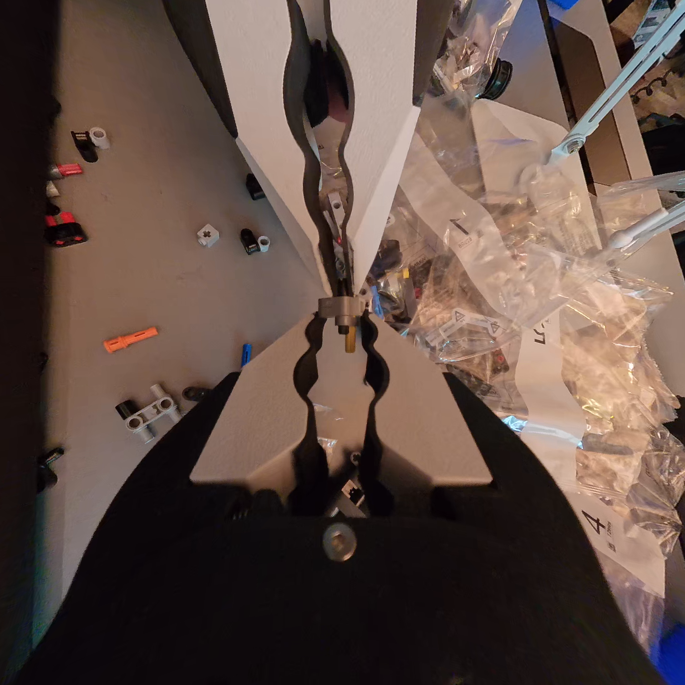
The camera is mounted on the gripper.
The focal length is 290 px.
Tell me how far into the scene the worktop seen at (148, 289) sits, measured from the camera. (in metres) 0.167
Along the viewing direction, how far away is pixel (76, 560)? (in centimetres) 13.6
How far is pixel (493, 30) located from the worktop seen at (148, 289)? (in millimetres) 375
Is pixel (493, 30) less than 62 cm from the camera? Yes
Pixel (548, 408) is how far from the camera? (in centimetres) 20.6
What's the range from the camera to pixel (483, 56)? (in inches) 10.7
